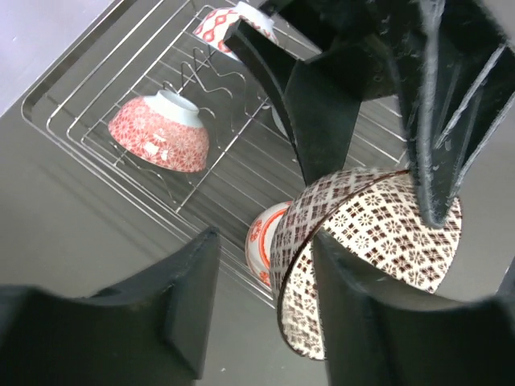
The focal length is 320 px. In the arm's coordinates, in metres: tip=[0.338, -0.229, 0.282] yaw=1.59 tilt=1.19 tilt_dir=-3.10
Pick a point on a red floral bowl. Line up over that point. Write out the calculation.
Red floral bowl: pixel (161, 133)
Spot straight below the gripper: (276, 272)
Error right in the image ≈ -0.113 m
Error up in the image ≈ 0.128 m
Image right, in the arm's axes = (cos(yaw), sin(yaw)) = (cos(1.59), sin(1.59)) = (-0.019, 1.000)
Image up, in the arm's axes = (-sin(yaw), cos(yaw)) = (-1.000, -0.019)
Move = error right × image right + error up × image up = -0.113 × (-0.019, 1.000) + 0.128 × (-1.000, -0.019) = (-0.126, -0.115) m
New position = tip + move = (0.338, -0.229) + (-0.126, -0.115) = (0.212, -0.344) m
Distance to move = √((-0.126)² + (-0.115)²) = 0.171 m
Lined up before moving (within 0.02 m)? 0.171 ≥ 0.02, so no
